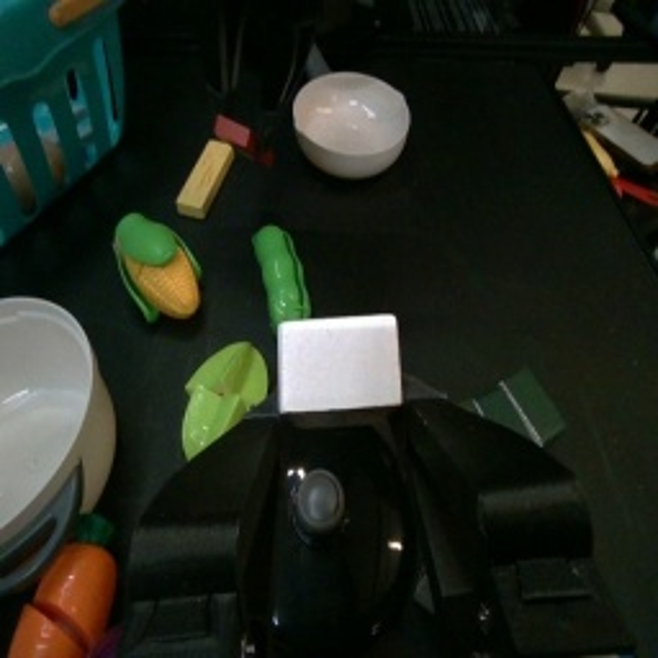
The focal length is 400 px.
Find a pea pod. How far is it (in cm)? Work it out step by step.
Position in the image: (281, 271)
Edge pixels: (263, 278), (301, 270)
Apparent size = √((301 - 263)² + (278 - 270)²) = 39 px
True size ≈ 2.9 cm
Depth = focal length × true size / apparent size = 400 × 2.9 / 39 = 29.7 cm
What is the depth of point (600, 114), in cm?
71.0
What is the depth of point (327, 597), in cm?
21.3
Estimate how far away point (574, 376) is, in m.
0.299
